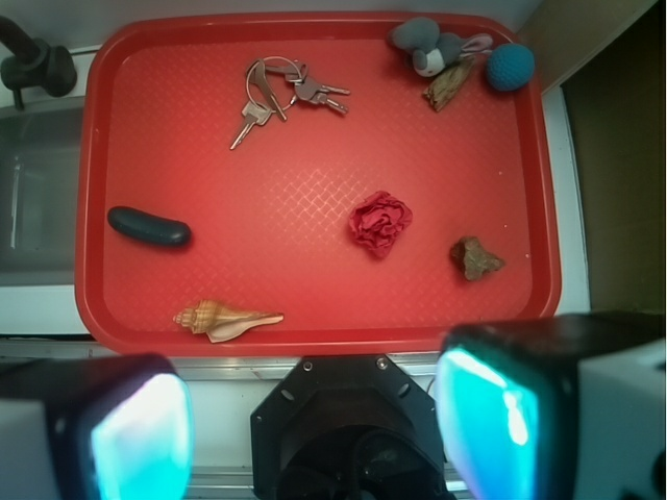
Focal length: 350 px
To tow the rock closer to the centre of the photo, which side of it should the rope be tied to, left or right?
Answer: left
Viewed in portrait after a clockwise quarter-turn, does the rock lie toward the top or bottom?
Answer: bottom
